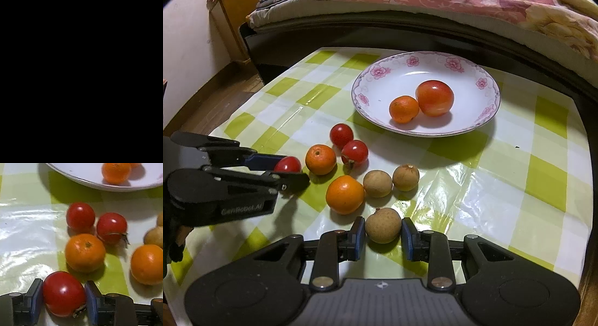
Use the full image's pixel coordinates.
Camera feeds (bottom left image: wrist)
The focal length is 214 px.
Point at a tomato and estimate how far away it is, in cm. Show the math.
Position in the image: (64, 293)
Endpoints: (47, 277), (77, 310)
Apparent size = √((77 - 47)² + (310 - 277)²) = 45 px
True size ≈ 3.0 cm
Depth = focal length × true size / apparent size = 214 × 3.0 / 45 = 14.3 cm
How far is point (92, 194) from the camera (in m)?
0.234
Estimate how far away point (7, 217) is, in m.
0.212
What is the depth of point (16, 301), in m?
0.105
